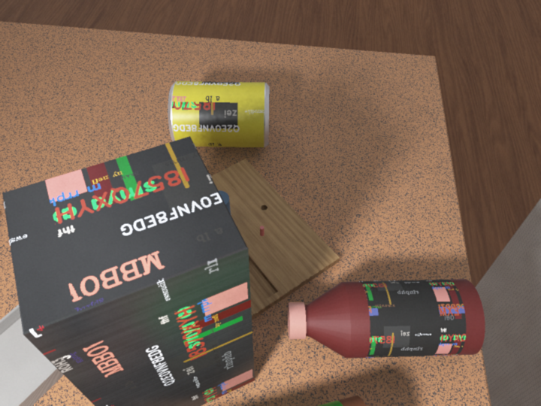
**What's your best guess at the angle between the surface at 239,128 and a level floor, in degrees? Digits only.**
71

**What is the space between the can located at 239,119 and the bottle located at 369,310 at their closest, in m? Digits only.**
0.193

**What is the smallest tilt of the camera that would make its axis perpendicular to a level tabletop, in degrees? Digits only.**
38

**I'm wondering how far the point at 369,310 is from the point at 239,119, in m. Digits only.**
0.251

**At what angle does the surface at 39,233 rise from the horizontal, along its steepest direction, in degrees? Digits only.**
0

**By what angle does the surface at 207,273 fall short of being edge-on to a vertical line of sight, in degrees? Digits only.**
0

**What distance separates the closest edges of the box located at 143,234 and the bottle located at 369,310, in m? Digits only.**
0.036

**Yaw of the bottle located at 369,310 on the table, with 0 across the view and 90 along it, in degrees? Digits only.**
2

